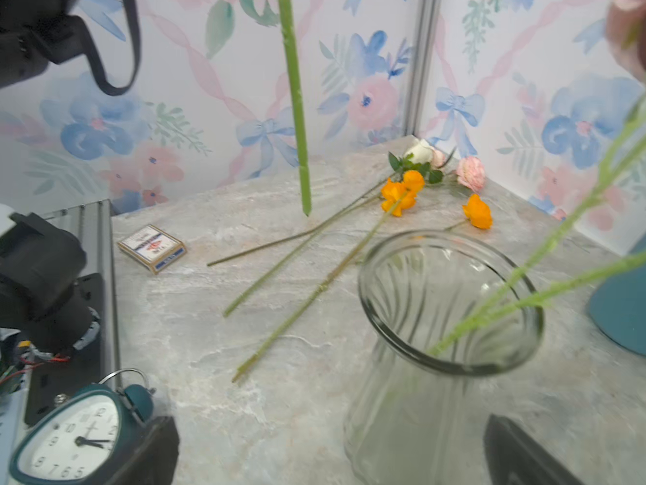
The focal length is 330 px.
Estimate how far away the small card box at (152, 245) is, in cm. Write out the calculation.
Real size ≈ 5.9 cm
Edge pixels: (140, 262), (163, 231)
Apparent size = √((163 − 140)² + (262 − 231)²) = 39 px
Depth = focal length × real size / apparent size = 330 × 5.9 / 39 = 49.9 cm
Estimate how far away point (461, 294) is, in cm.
21.5
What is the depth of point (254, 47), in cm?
61.0
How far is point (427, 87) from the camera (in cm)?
81.2
